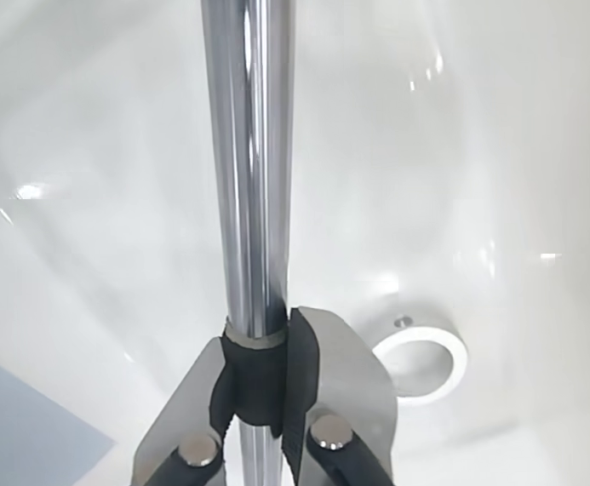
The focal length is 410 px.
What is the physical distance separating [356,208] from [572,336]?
0.134m

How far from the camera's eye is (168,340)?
0.203m

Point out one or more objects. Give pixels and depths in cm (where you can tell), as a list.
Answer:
- pale ring (421,361)
- shiny metal rod (247,85): 7.8 cm

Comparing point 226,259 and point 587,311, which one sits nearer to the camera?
point 226,259

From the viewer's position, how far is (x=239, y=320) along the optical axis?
10.3 cm

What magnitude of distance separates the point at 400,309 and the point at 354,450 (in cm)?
12.6

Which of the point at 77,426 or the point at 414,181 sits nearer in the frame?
the point at 414,181

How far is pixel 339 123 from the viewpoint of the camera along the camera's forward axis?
16.0 cm

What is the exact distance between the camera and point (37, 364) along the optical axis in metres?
0.207

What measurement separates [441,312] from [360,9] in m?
0.132

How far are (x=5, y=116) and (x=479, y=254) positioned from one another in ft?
0.657

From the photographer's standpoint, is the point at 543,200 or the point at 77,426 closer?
the point at 543,200

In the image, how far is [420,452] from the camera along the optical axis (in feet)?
0.799

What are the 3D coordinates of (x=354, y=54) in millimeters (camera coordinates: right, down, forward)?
(20, -63, 150)

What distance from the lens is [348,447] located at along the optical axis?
78mm

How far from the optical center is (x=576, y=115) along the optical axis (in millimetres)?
158

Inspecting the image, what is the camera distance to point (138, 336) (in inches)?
7.92

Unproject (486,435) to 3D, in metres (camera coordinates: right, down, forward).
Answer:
(0.118, 0.118, 0.235)
